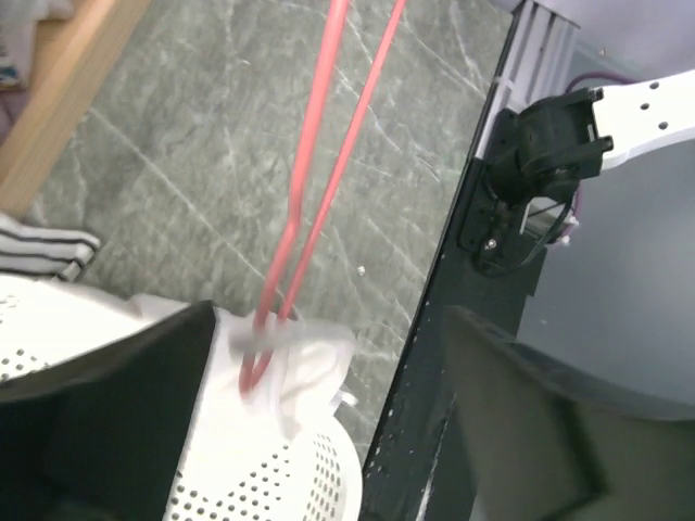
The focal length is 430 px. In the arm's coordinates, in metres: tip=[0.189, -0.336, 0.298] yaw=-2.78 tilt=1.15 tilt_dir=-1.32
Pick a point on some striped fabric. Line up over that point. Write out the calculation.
Striped fabric: at (33, 252)
Spot straight below the gripper: (270, 350)
Offset right in the image ≈ -0.208 m
Offset up in the image ≈ 0.074 m
Image right, in the arm's axes = (cos(yaw), sin(yaw)) = (cos(-2.78), sin(-2.78)) = (-0.935, -0.354)
Image up, in the arm's axes = (-sin(yaw), cos(yaw)) = (0.354, -0.935)
Move = offset right · image right + offset up · image up = -0.208 · (-0.935, -0.354) + 0.074 · (0.354, -0.935) = (0.221, 0.004) m
Goal = tip + move = (0.189, -0.336) + (0.221, 0.004) = (0.410, -0.332) m
Distance to move = √(0.221² + 0.004²) = 0.221 m
Lined up to begin with (within 0.02 m)? 0.221 ≥ 0.02, so no
